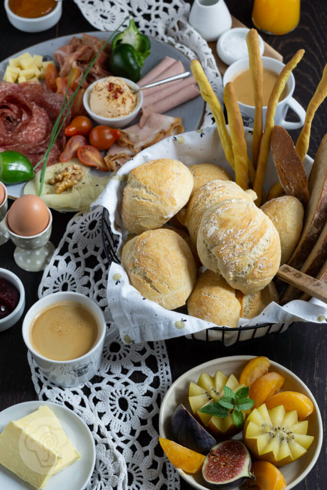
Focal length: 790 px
**Question:** distance camera the white coffee mug at (78, 364)
In cm, please.
**Answer:** Around 76.0 centimetres.

**Question:** how much further is the cappuccino cup at (280, 104) than the wire basket at (207, 332) from the cam
In cm, please.
**Answer:** Around 16.8 centimetres.

**Question:** what is distance of the long breadstick at (270, 123) to the camera
In cm, please.
**Answer:** Around 83.1 centimetres.

**Question:** The star-cut kiwi at (276, 435) — depth (cm)?
**Answer:** Around 72.2 centimetres.

**Question:** how far away is the floured bread roll at (240, 244) from the camera in this shot
In cm, please.
**Answer:** Around 74.5 centimetres.

